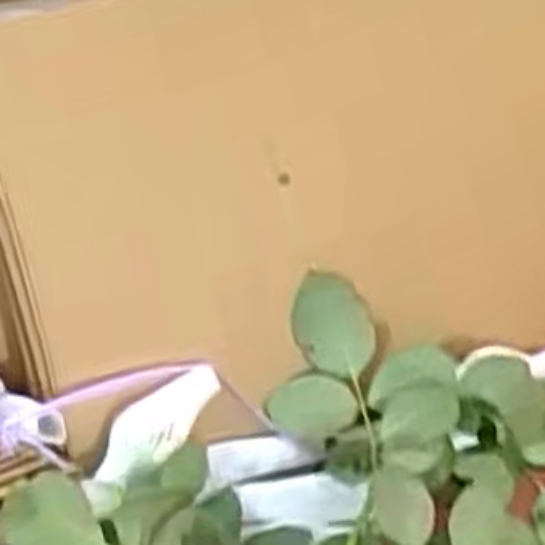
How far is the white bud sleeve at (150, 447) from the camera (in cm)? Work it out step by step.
Endpoints: (84, 488), (215, 372)
Real size ~ 8.9 cm
Size in the image = sqrt((215 - 84)**2 + (488 - 372)**2) = 175 px
Focal length ~ 1110 px
Distance from the camera = focal length * real size / size in the image = 1110 * 8.9 / 175 = 56.5 cm
